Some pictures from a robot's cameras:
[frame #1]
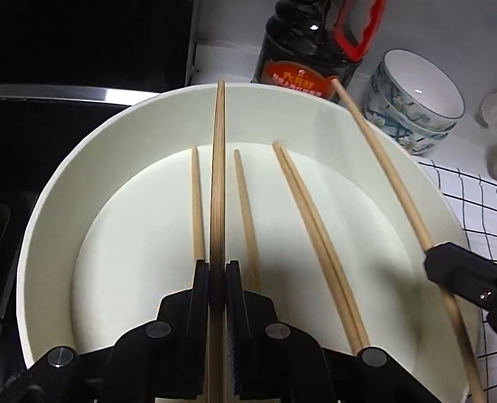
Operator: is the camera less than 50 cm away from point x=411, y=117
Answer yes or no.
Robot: Yes
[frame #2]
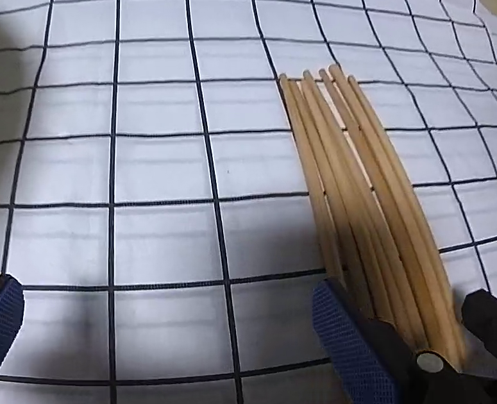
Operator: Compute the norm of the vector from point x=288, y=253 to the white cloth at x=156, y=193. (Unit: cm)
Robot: That's roughly 6.5 cm.
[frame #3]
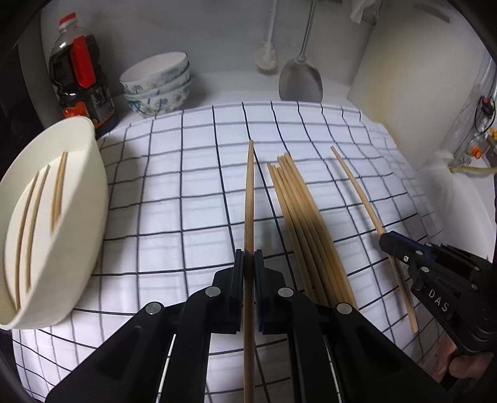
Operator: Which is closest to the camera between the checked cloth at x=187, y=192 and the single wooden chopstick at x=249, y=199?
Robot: That's the single wooden chopstick.
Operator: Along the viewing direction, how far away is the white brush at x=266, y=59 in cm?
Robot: I'd say 29.3 cm.
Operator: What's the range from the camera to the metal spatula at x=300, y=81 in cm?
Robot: It's about 27.4 cm away.
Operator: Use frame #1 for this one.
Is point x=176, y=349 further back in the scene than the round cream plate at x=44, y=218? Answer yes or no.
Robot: No
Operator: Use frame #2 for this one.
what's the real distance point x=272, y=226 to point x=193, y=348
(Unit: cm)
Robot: Around 6.4 cm.
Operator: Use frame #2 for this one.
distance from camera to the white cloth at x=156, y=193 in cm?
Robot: I'd say 17.5 cm.
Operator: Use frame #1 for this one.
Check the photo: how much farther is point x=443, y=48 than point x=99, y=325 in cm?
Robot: By about 16.5 cm.
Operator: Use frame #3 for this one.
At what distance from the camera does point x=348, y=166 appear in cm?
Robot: Roughly 24.7 cm.
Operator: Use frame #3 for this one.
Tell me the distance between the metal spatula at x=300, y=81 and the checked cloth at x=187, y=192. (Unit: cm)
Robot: About 27.1 cm apart.
